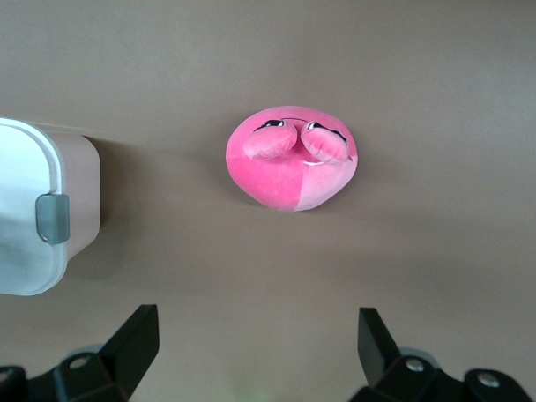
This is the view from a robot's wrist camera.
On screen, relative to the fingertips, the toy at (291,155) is higher.
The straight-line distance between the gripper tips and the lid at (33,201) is 40.6 cm.
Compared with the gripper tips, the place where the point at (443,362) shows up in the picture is lower.
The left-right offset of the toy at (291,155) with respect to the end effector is 2.2 cm to the right.
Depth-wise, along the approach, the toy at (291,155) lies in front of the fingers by 25.7 cm.
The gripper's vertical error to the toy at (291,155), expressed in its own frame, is 7.4 cm up.
